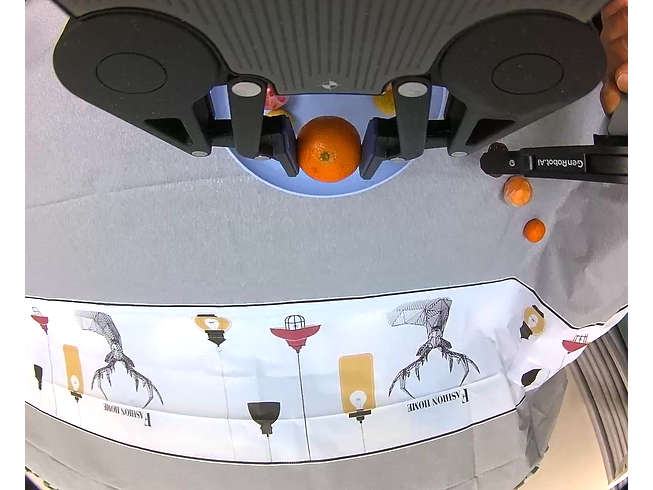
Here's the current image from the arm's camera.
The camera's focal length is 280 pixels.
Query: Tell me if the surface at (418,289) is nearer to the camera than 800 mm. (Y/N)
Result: Y
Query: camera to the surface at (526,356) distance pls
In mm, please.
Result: Roughly 431 mm
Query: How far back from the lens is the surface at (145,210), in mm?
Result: Roughly 276 mm
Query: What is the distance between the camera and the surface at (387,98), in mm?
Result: Roughly 216 mm
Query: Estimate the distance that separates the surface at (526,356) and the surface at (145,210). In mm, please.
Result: Roughly 688 mm
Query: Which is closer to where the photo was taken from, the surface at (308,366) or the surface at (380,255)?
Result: The surface at (380,255)
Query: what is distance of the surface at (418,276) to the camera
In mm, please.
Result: Roughly 409 mm
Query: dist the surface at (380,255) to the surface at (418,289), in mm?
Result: Roughly 113 mm
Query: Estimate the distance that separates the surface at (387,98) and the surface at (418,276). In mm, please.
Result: Roughly 275 mm
